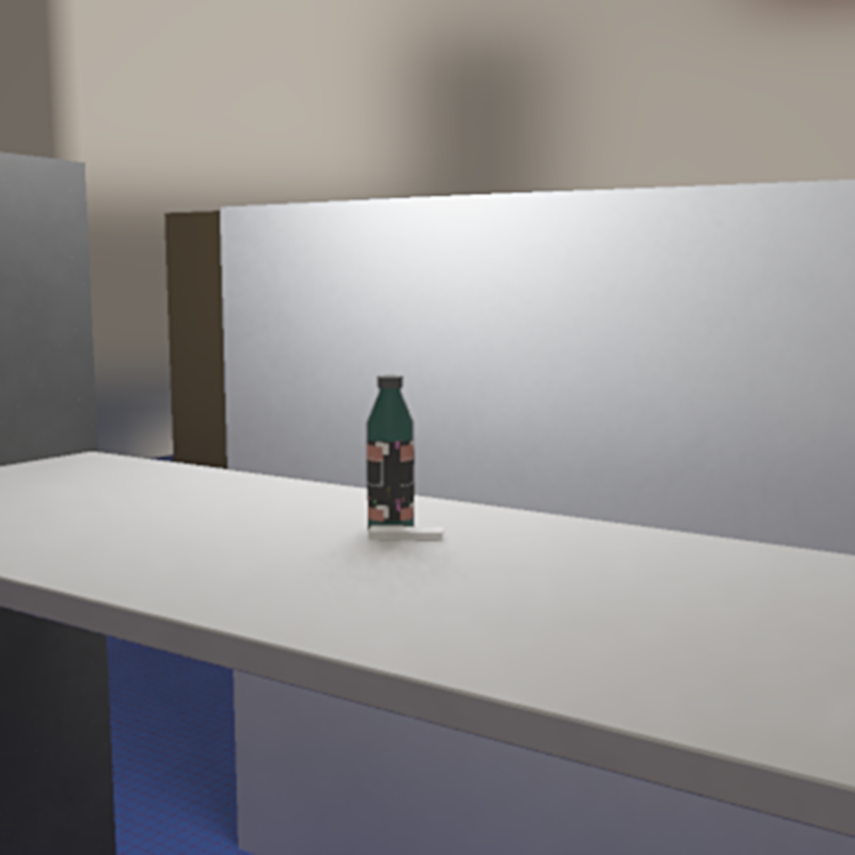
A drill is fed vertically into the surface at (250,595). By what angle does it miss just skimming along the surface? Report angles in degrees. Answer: 90
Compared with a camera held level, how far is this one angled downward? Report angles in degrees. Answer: 8
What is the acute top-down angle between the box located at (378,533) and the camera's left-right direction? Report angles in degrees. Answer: 7
